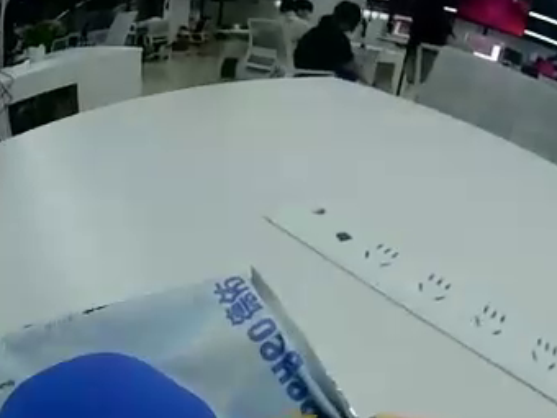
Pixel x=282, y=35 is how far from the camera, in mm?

Pixel x=282, y=35 sits about 2959mm away.

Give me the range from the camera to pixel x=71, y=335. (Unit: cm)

The depth is 13.2cm.

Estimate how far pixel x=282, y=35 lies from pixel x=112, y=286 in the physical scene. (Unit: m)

Just about 3.230m.

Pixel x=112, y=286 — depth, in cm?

19.0cm from the camera.

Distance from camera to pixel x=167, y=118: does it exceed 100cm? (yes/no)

no

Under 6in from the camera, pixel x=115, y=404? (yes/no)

yes

